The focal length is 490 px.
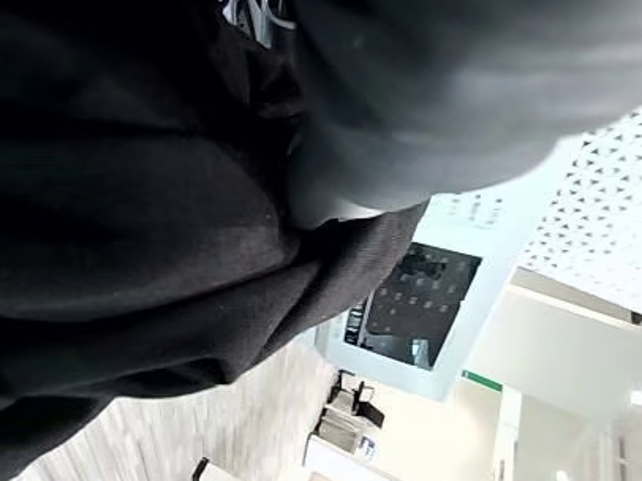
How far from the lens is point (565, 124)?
65 millimetres

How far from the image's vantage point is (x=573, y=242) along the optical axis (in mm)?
453

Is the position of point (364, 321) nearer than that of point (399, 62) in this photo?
No

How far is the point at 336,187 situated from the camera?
97mm

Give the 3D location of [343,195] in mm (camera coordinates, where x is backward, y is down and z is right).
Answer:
(-95, -9, 4)

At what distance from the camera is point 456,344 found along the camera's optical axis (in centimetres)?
46.5

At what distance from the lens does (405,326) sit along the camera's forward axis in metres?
0.469

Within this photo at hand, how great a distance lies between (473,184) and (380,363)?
1.481 ft

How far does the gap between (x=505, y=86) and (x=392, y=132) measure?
0.059 feet

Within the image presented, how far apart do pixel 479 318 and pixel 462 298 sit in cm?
2.7

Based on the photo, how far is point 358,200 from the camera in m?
0.097

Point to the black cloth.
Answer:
(76, 208)

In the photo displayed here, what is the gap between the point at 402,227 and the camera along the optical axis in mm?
112

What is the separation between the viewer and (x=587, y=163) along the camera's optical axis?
403mm

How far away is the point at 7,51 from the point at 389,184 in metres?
0.072

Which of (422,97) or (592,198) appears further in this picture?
(592,198)

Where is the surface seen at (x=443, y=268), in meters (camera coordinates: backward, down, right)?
(-0.414, 0.022, 0.098)

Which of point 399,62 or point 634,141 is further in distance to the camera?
point 634,141
